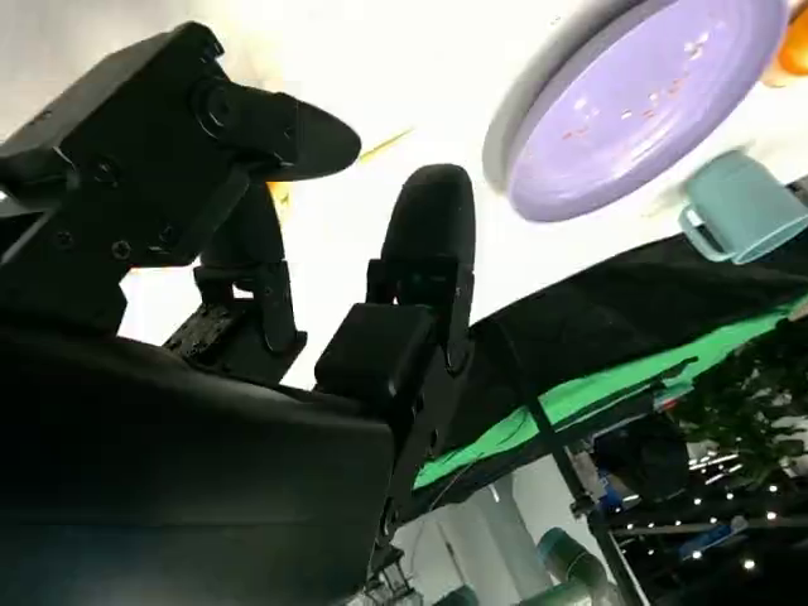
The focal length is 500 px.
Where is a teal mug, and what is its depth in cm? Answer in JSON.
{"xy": [745, 208], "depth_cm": 47.3}
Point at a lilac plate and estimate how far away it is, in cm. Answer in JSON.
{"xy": [707, 76], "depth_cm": 34.5}
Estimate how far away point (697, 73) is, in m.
0.341
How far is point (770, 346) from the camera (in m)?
3.312
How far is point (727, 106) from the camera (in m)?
0.360
